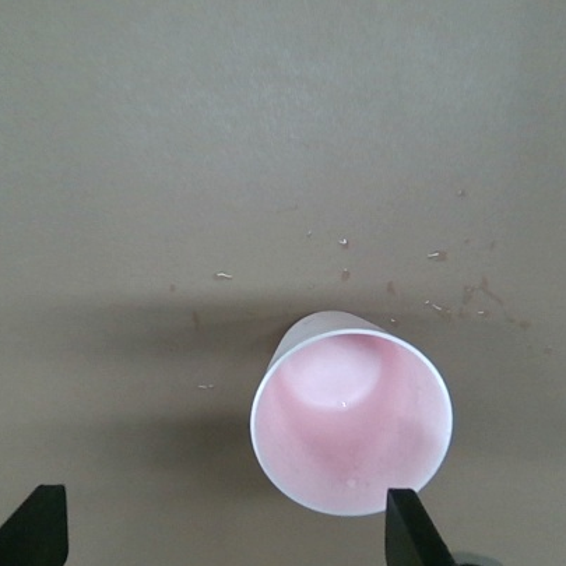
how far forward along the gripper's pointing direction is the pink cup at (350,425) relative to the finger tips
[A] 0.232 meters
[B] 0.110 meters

[B] 0.110 meters

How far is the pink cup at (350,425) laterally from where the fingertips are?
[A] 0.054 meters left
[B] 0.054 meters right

[B] 0.054 meters right

